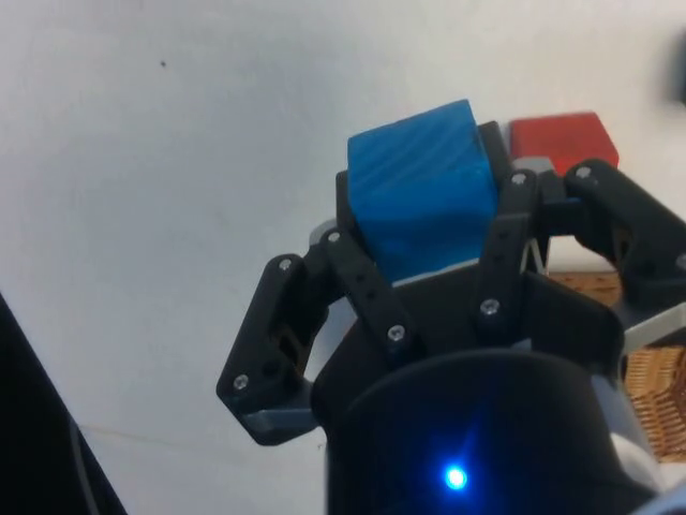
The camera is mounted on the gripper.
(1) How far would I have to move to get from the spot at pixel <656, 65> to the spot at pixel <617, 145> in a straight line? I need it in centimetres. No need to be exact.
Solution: Approximately 5 centimetres
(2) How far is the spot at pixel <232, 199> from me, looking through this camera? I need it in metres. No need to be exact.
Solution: Approximately 0.44 metres
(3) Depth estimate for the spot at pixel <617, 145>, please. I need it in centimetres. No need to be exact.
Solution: Approximately 40 centimetres
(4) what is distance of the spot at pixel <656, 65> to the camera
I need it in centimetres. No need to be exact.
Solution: Approximately 37 centimetres
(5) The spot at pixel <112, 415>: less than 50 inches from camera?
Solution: Yes
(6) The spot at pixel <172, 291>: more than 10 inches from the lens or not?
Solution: Yes
